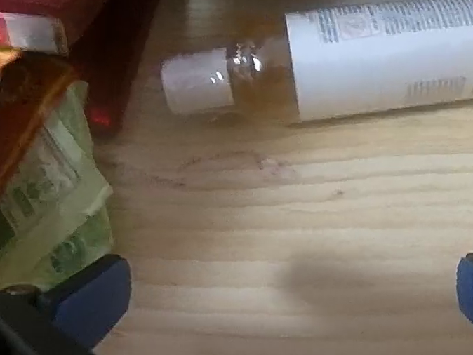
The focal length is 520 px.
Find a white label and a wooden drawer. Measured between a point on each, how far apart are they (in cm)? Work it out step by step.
White label: pixel (365, 58), depth ≈ 20.7 cm
Wooden drawer: pixel (288, 255), depth ≈ 21.0 cm
Difference in the image plane ≈ 8.6 cm
Depth difference = 21.0 - 20.7 = 0.3 cm
Total distance = sqrt(difference in the image plane^2 + depth difference^2) = sqrt(8.6^2 + 0.3^2) = 8.6 cm
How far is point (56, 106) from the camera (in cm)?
23.8
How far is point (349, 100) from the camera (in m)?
0.215
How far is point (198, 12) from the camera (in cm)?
28.8
